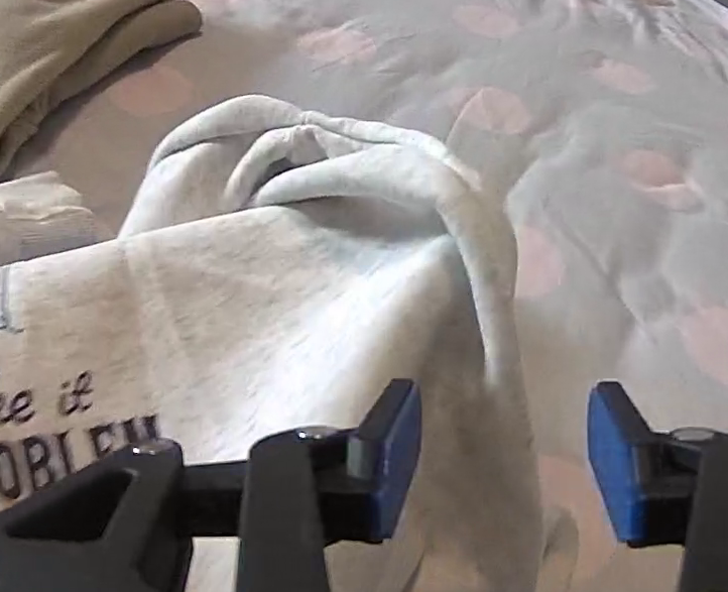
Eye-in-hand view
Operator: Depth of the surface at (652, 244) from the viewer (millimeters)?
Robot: 496 mm, roughly.
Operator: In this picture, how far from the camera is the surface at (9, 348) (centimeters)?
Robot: Estimated at 25.1 cm.
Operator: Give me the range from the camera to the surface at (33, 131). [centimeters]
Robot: 47.3 cm or so.
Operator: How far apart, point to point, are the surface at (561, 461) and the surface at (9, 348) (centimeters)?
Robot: Roughly 25.4 cm in a straight line.
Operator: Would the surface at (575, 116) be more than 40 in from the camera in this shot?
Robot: No.
